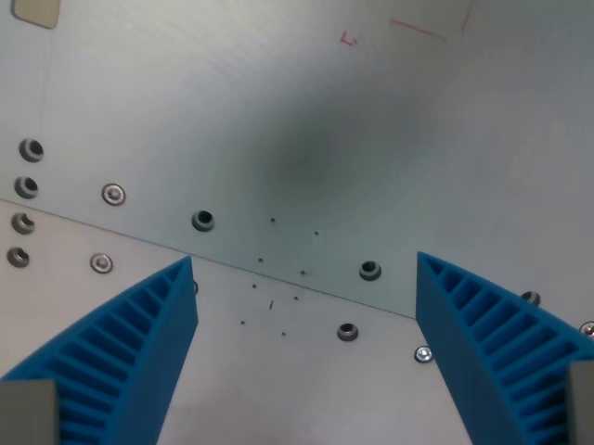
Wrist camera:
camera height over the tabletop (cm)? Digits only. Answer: 42.0
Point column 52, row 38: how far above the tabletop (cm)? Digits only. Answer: 0.0
